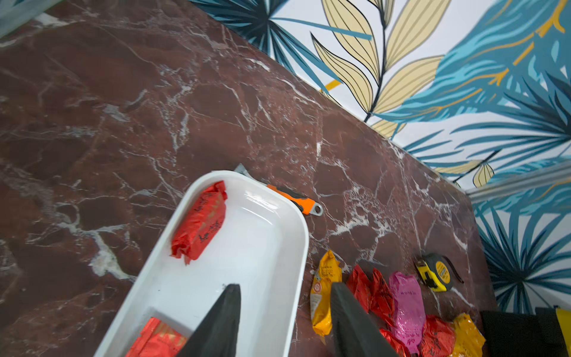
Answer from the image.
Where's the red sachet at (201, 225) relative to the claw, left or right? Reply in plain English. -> To line up with the red sachet at (201, 225), the gripper must shift left.
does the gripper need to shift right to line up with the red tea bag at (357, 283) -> yes
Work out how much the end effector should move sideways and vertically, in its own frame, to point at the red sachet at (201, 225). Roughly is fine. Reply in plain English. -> The in-plane displacement from the gripper axis to the red sachet at (201, 225) amounts to 9 centimeters left and 6 centimeters down.
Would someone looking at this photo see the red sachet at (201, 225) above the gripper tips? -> Yes.
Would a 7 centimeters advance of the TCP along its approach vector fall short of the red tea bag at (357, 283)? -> yes
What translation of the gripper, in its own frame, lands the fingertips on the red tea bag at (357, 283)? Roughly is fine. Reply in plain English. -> The TCP reaches the red tea bag at (357, 283) after a tool-frame translation of 12 centimeters right, 20 centimeters down and 16 centimeters forward.
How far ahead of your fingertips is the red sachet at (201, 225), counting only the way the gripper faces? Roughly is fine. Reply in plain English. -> Only counting the approach direction, the red sachet at (201, 225) is forward of the fingertip plane by 12 centimeters.
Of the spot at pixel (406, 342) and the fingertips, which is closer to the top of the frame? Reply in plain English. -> The fingertips are nearer the top of the frame than the spot at pixel (406, 342).
